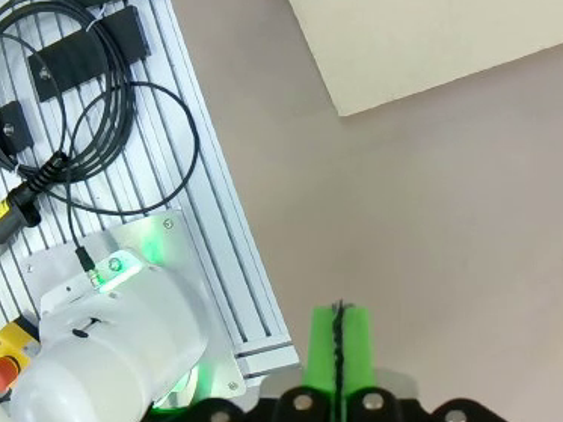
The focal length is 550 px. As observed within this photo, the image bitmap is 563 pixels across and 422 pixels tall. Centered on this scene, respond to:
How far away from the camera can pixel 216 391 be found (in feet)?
2.048

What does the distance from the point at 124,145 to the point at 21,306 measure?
0.275 meters

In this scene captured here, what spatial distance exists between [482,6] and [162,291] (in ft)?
1.394

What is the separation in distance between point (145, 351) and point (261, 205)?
18.3 centimetres

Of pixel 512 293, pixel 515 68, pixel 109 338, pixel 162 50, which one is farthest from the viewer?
pixel 162 50

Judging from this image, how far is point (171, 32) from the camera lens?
0.562 metres

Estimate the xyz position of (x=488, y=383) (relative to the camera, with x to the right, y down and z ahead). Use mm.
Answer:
(181, 154, 436)

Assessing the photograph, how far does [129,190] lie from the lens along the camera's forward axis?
607 millimetres

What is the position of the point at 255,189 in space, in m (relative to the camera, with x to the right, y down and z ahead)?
(-0.021, -0.017, 0.431)

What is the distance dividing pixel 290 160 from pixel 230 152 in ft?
0.161

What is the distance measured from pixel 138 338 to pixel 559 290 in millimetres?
379

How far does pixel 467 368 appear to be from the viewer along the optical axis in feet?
1.429

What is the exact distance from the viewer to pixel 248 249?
1.971 feet

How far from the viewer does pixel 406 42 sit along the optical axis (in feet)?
0.969

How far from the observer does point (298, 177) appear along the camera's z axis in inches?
16.68

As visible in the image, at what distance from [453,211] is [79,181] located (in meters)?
0.429

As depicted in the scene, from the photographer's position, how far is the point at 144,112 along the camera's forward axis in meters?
0.585

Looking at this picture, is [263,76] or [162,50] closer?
[263,76]

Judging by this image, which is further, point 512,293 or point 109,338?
point 109,338

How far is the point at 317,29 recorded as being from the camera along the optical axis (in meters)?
0.300

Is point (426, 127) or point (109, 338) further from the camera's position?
point (109, 338)

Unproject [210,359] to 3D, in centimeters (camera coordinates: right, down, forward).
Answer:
(-8.4, 17.5, 61.6)

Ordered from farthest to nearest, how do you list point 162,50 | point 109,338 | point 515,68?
1. point 162,50
2. point 109,338
3. point 515,68
